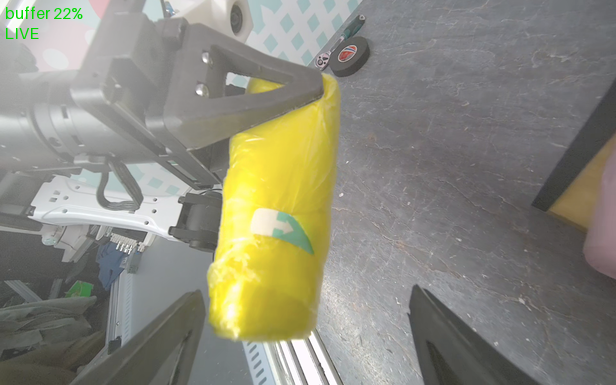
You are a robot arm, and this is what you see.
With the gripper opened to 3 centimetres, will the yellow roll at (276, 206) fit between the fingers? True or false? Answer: false
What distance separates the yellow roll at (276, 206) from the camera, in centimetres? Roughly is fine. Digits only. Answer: 10
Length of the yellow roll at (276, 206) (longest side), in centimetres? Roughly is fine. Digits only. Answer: 10
